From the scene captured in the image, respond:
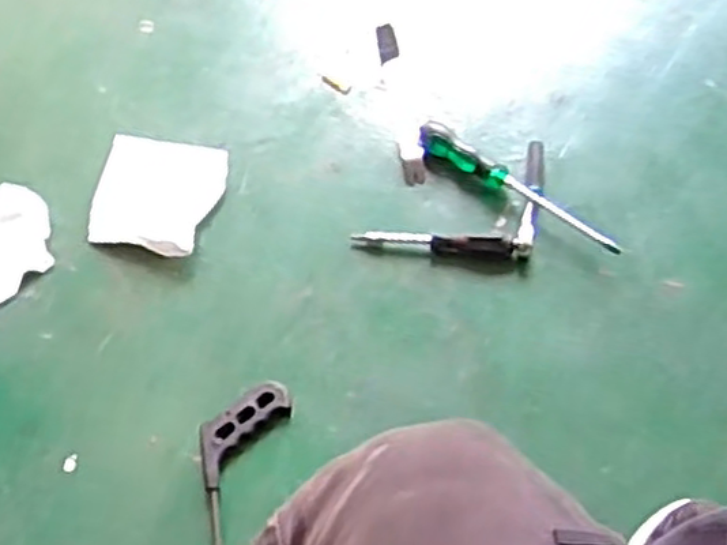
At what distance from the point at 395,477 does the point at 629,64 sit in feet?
2.421

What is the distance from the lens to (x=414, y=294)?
96.7 centimetres

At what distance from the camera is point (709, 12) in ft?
3.569

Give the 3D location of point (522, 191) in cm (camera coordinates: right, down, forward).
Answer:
(17.6, -9.0, 100.7)

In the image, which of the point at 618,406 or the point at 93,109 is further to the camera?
the point at 93,109

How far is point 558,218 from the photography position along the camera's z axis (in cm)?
98.9

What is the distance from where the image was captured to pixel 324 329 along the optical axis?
3.113 ft

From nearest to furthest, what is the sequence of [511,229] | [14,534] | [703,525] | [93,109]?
[703,525] → [14,534] → [511,229] → [93,109]

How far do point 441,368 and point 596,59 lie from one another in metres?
0.430

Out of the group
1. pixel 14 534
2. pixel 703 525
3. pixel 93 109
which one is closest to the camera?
pixel 703 525

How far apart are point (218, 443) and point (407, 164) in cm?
37.8

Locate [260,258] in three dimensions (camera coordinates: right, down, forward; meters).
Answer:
(-0.113, -0.016, 1.001)

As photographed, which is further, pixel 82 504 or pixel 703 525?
pixel 82 504

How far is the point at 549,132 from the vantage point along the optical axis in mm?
1039

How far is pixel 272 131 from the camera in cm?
106.8

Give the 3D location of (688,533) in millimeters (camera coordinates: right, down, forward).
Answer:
(238, 191, 662)

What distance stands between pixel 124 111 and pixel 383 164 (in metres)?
0.318

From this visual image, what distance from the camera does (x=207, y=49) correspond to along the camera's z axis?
112.6 cm

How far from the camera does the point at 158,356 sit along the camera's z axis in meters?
0.948

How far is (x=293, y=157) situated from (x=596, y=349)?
405 millimetres

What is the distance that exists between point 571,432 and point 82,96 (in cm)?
69.2

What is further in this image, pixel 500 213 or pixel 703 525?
pixel 500 213

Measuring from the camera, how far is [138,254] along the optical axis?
100.8cm
